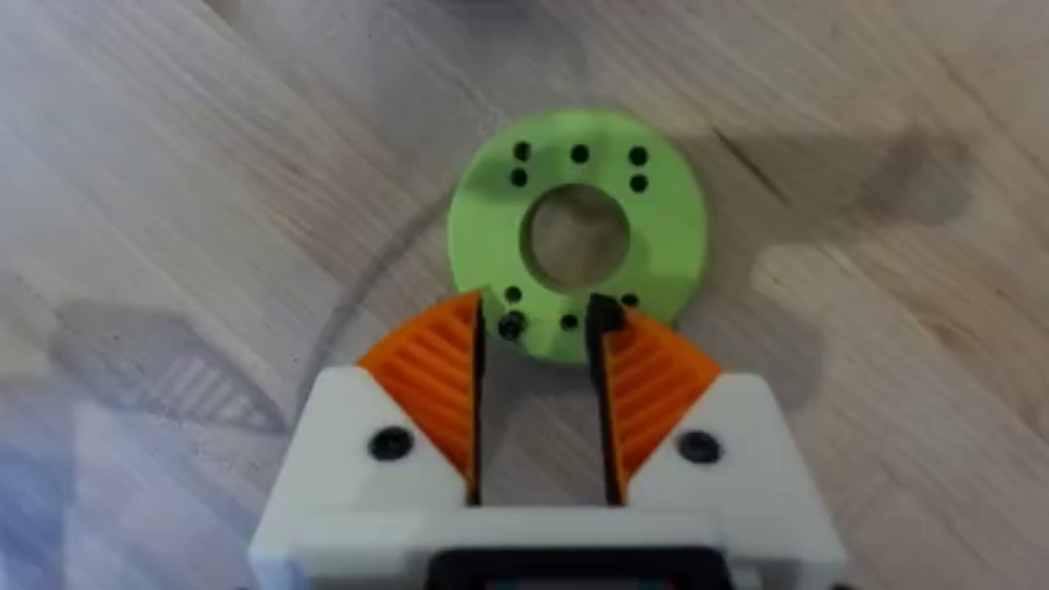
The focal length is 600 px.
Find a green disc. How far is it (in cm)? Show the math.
Location: (526, 163)
Edges: (456, 285), (692, 176)
Size in pixels = √((692 − 456)² + (285 − 176)²) = 260 px
Real size ≈ 8.9 cm
Distance = focal length × real size / size in pixels = 600 × 8.9 / 260 = 20.5 cm
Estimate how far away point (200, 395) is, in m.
0.25
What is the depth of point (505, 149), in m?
0.20
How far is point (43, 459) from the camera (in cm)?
25.8
